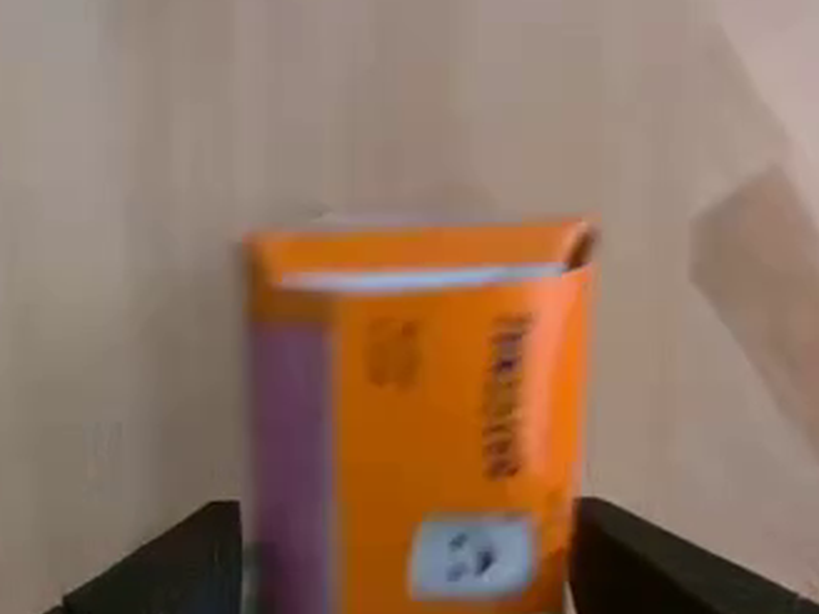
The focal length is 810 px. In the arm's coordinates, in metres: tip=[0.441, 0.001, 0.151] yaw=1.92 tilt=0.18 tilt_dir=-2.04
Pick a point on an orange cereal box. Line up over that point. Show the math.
Orange cereal box: at (418, 492)
Spot straight below the gripper: (417, 531)
Gap right in the image ~ 0.000 m
Gap up in the image ~ 0.012 m
Image right, in the arm's axes = (cos(yaw), sin(yaw)) = (cos(1.92), sin(1.92)) = (-0.342, 0.940)
Image up, in the arm's axes = (-sin(yaw), cos(yaw)) = (-0.940, -0.342)
Move = gap right * image right + gap up * image up = 0.000 * (-0.342, 0.940) + 0.012 * (-0.940, -0.342) = (-0.011, -0.004) m
Goal = tip + move = (0.441, 0.001) + (-0.011, -0.004) = (0.430, -0.003) m
Distance to move = sqrt((-0.011)**2 + (-0.004)**2) = 0.012 m
Already lined up (within 0.02 m)? 0.012 < 0.02, so yes
